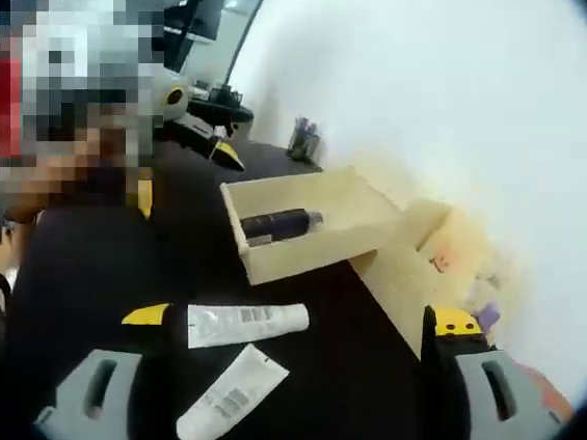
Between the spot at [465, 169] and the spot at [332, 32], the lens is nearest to the spot at [465, 169].
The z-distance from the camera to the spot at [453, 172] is 35.8 centimeters.
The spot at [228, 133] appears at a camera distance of 129.3 centimeters.
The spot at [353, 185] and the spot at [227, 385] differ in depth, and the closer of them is the spot at [227, 385].
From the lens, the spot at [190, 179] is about 37.5 centimeters away.
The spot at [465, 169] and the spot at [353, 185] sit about 25.3 centimeters from each other.
